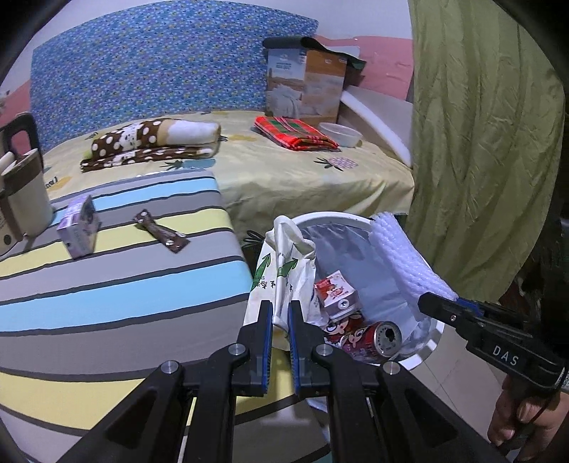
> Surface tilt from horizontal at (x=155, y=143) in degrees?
89 degrees
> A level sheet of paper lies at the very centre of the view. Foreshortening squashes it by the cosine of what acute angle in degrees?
52 degrees
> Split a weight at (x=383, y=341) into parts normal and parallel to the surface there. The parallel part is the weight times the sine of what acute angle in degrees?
10 degrees
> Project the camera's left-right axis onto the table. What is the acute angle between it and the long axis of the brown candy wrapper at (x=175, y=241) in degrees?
25 degrees
